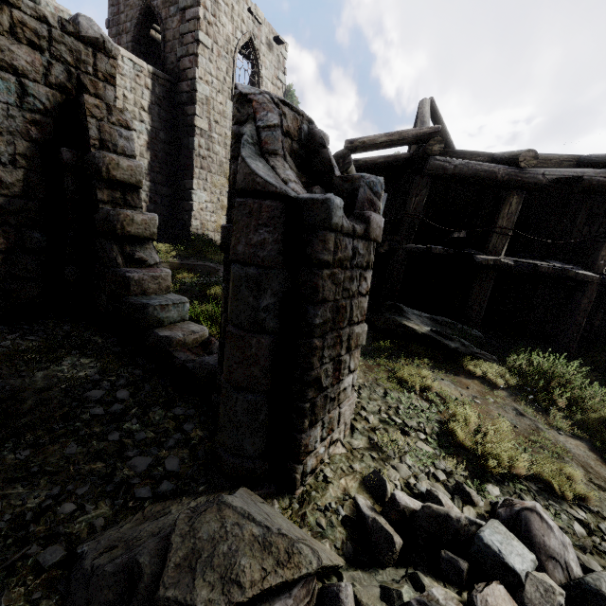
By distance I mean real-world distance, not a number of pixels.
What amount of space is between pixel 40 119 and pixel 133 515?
6.32 meters

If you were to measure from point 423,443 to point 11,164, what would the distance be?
7.80 m

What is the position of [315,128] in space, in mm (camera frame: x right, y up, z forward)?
(161, 2204, 3822)

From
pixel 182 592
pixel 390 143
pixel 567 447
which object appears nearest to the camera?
pixel 182 592

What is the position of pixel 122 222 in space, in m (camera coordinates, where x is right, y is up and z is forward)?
(-3.04, 1.35, 5.11)

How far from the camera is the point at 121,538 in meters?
2.37

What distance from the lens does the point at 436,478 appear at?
3729 mm

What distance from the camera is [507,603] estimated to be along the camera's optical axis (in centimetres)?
209

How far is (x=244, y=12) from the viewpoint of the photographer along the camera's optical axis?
43.9 feet

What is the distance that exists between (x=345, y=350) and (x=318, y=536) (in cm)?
180

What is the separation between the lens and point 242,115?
3.06m

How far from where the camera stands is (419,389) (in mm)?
5629

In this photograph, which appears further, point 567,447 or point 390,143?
point 390,143

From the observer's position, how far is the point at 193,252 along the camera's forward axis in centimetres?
1209

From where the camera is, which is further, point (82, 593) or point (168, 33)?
point (168, 33)

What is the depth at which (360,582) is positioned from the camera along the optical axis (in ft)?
7.97

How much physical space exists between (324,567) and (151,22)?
19.2 m

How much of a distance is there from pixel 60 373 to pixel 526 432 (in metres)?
7.25

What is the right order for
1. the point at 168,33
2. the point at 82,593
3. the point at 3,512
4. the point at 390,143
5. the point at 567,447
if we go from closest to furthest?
the point at 82,593, the point at 3,512, the point at 567,447, the point at 390,143, the point at 168,33

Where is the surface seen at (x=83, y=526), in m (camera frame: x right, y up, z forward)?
(-1.83, -1.87, 2.53)

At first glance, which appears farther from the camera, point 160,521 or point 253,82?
point 253,82

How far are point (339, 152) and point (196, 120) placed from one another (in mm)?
7284

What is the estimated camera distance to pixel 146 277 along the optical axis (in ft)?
17.0
